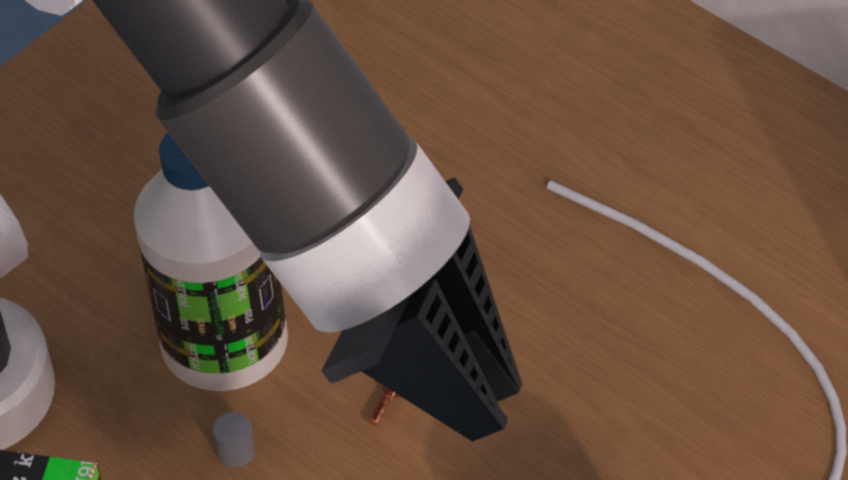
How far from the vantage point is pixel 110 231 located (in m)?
1.310

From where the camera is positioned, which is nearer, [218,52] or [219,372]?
[218,52]

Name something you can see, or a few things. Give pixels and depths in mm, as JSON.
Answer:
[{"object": "cylinder", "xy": [234, 439], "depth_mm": 1199}]

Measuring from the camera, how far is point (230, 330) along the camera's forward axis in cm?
120.5

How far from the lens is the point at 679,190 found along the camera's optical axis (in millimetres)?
1312

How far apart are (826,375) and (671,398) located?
78 mm

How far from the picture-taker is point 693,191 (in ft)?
4.302

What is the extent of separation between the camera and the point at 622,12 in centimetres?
139.5

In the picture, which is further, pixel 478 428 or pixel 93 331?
pixel 93 331

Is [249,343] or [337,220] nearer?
[337,220]

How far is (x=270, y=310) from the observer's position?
1.217 metres

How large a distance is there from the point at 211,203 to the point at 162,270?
0.150ft

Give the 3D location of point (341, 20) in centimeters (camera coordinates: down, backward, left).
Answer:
(-12.4, -140.0, 4.7)

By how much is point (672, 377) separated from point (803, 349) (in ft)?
0.221

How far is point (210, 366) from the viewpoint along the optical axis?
122.6 cm

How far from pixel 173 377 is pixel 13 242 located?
137 millimetres

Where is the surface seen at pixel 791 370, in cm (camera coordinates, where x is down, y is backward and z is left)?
(6.5, -123.6, -18.4)

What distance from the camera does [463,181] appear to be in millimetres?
1322
